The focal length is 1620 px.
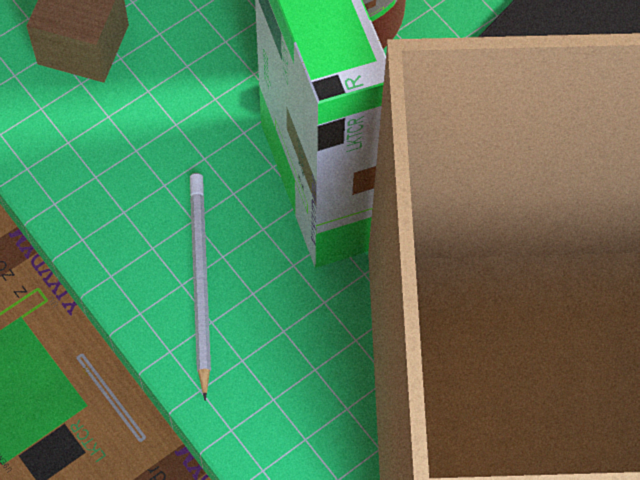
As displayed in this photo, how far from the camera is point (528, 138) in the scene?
76.6cm

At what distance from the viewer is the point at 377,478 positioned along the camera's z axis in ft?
2.749

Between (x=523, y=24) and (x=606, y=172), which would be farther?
(x=523, y=24)

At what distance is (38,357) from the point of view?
6.061 ft

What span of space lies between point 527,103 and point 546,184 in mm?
85

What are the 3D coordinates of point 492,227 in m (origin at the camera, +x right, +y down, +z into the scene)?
(0.091, -0.007, 0.854)

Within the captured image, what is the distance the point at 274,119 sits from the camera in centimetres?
86.7

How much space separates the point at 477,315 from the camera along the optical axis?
0.874m

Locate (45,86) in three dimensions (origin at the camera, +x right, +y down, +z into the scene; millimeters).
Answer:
(-159, -89, 934)

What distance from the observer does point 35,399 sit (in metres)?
1.826

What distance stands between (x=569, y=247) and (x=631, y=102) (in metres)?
0.158

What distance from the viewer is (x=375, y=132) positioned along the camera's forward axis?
76.7cm

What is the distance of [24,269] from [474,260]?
1.095 m

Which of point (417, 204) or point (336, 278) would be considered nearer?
point (417, 204)

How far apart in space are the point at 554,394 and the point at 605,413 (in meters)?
0.028

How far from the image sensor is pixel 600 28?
945mm
